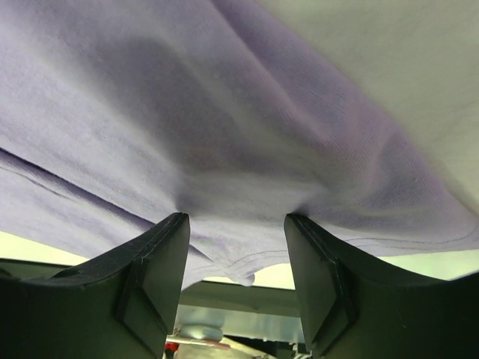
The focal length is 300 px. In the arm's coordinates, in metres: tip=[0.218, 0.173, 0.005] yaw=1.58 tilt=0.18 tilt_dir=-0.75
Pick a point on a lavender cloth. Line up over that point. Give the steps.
Lavender cloth: pixel (147, 110)
Where the gripper would land: (232, 215)
Gap right in the image: about -0.030 m
Gap up in the image: about 0.061 m
Image right, in the arm's axes = (cos(yaw), sin(yaw)) = (cos(1.58), sin(1.58)) = (-0.009, 1.000)
Image up, in the arm's axes = (-sin(yaw), cos(yaw)) = (-1.000, -0.009)
Move = gap right * image right + gap up * image up = -0.030 * (-0.009, 1.000) + 0.061 * (-1.000, -0.009) = (-0.061, -0.031) m
Target = tip + move = (0.218, 0.173) + (-0.061, -0.031) = (0.157, 0.142) m
Length of the move = sqrt((-0.061)^2 + (-0.031)^2) = 0.068 m
Lined up already (within 0.02 m)? 0.068 >= 0.02, so no
